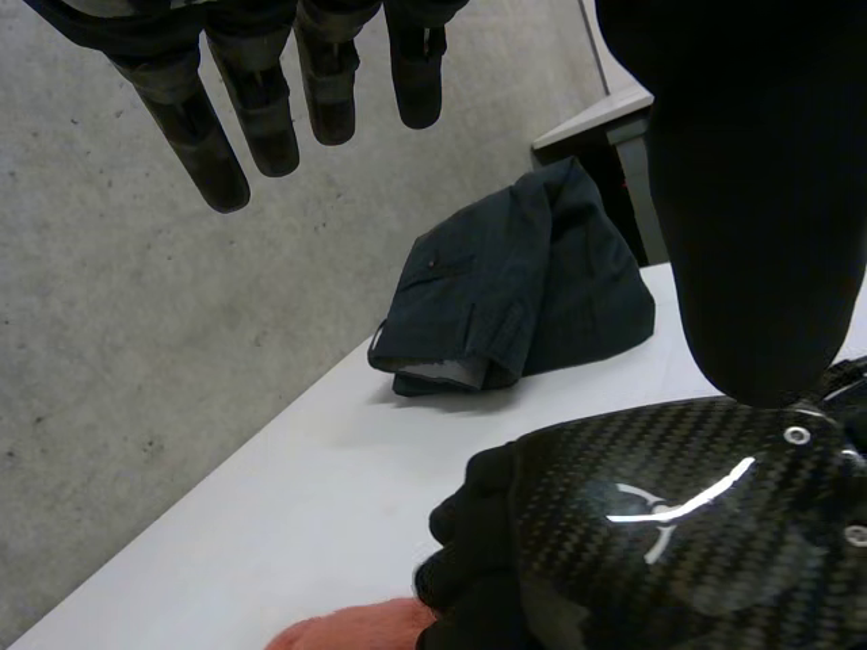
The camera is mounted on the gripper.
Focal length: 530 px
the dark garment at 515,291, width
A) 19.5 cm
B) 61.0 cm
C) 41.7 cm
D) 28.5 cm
A
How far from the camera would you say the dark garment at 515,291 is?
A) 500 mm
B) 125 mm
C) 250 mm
A
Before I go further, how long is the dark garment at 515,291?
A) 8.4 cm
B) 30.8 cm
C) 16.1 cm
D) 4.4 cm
B
